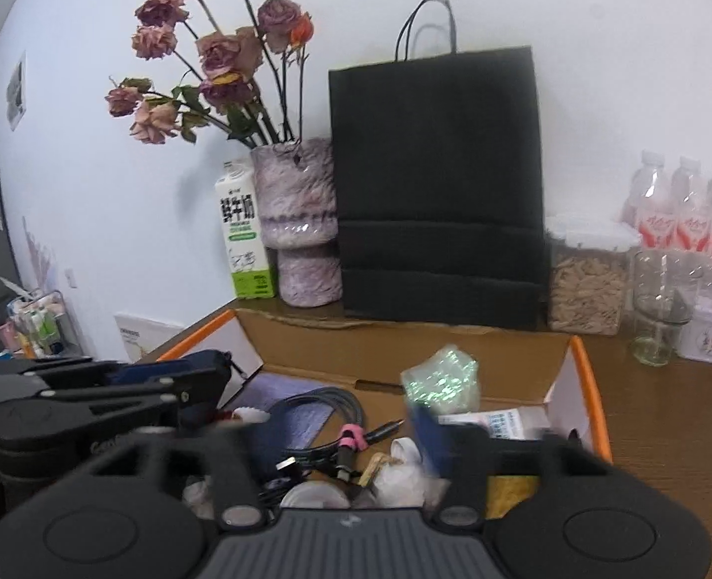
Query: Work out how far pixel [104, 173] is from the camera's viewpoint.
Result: Approximately 87.2 centimetres.
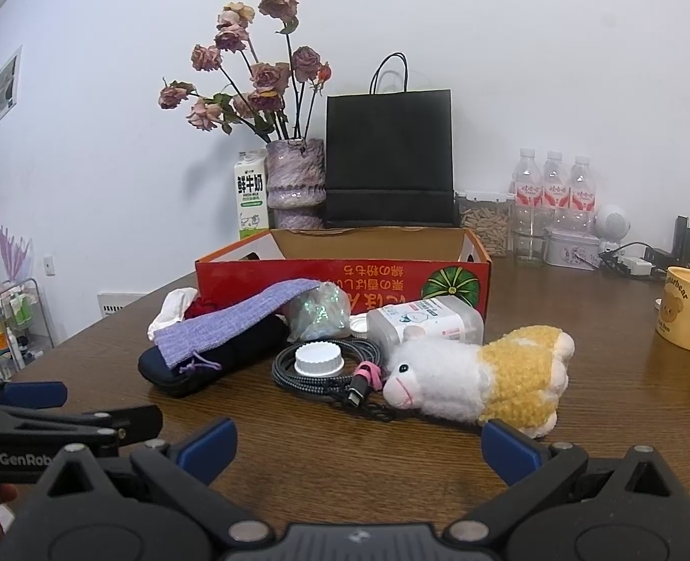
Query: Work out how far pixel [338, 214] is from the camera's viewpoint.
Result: Approximately 76.6 centimetres.
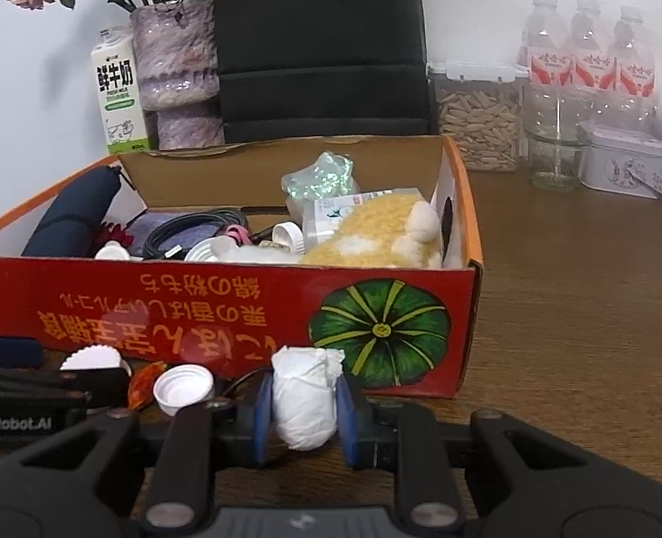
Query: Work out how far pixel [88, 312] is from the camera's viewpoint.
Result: Approximately 21.7 centimetres.
